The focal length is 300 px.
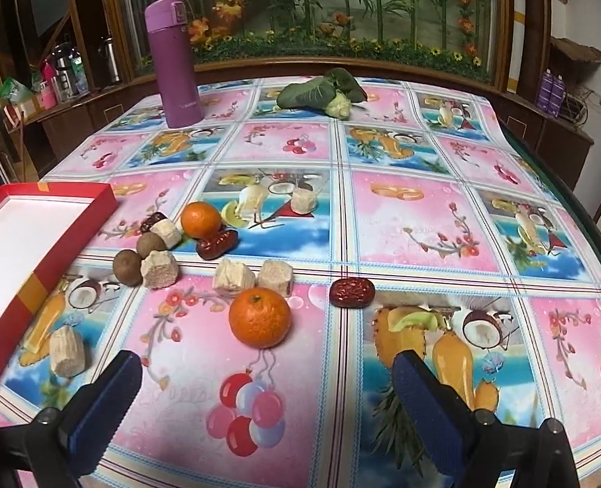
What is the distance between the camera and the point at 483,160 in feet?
1.161

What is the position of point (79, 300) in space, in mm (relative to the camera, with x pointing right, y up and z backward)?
(-167, -40, -177)

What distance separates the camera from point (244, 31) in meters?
1.072

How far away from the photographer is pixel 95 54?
1.042 metres

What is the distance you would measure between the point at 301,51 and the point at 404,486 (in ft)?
4.608

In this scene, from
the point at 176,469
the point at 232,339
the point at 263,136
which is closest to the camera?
the point at 176,469

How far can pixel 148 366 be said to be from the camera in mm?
144

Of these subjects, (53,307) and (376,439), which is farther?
(53,307)

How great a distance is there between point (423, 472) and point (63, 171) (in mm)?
539

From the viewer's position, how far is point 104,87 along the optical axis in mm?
1188

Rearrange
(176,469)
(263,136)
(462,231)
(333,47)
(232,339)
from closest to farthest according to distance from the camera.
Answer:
(176,469), (232,339), (462,231), (263,136), (333,47)

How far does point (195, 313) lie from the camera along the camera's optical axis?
6.84 inches

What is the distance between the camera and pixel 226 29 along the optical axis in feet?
3.412

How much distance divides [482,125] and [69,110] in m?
1.689

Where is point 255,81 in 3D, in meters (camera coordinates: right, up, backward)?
(-0.080, 0.331, -0.529)

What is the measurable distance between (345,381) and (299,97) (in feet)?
1.399

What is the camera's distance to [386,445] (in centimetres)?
11.5

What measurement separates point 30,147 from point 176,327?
2.180 m

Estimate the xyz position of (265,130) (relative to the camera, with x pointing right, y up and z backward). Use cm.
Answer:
(-4.5, 15.8, -38.9)

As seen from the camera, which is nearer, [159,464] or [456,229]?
[159,464]

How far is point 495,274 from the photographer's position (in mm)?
199

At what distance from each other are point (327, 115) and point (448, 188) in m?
0.240

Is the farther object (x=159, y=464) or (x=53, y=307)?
(x=53, y=307)
